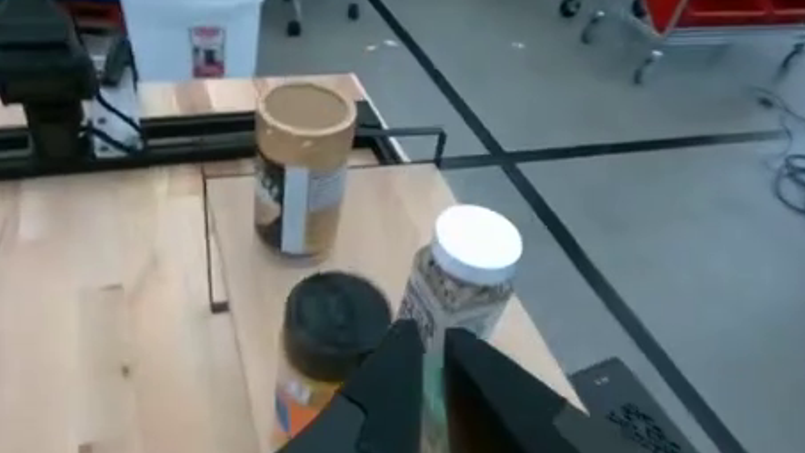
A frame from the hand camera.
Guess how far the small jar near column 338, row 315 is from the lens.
23.4 cm
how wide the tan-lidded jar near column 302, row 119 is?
5.3 cm
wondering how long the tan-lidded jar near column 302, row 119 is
10.8 cm
